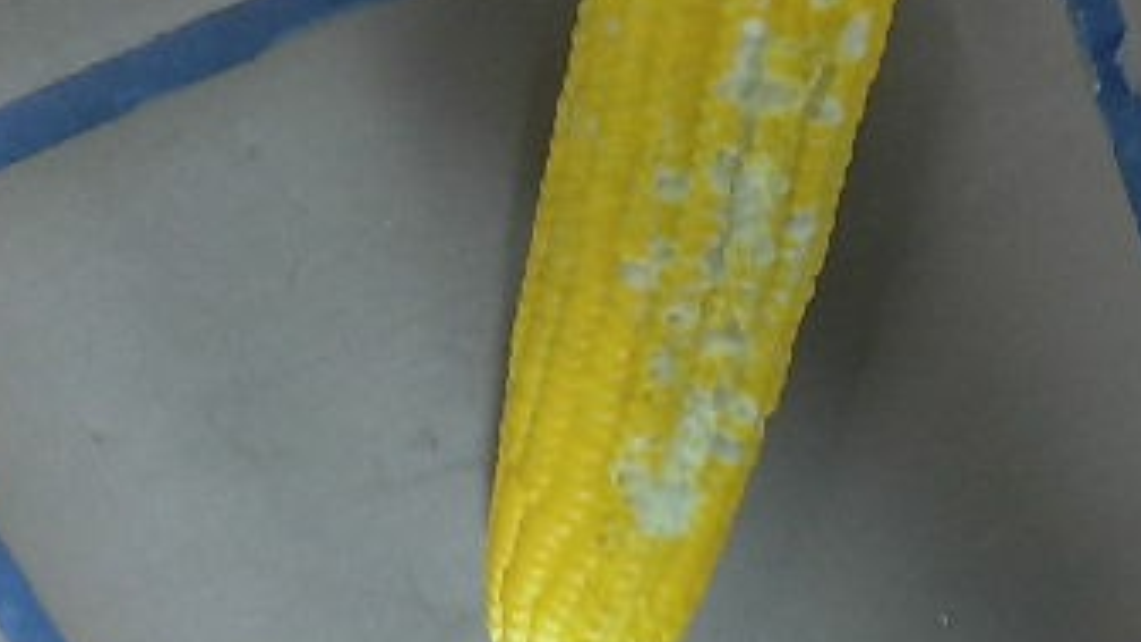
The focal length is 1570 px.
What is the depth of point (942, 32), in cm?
29.8
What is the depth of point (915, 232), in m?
0.310
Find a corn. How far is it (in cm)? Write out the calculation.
Pixel: (680, 324)
Endpoints: (520, 276), (799, 335)
Span in pixels = sqrt((799 - 520)^2 + (335 - 276)^2) = 285 px
True span: about 5.0 cm
Depth = focal length * true span / span in pixels = 1570 * 5.0 / 285 = 27.5 cm
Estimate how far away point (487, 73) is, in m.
0.291
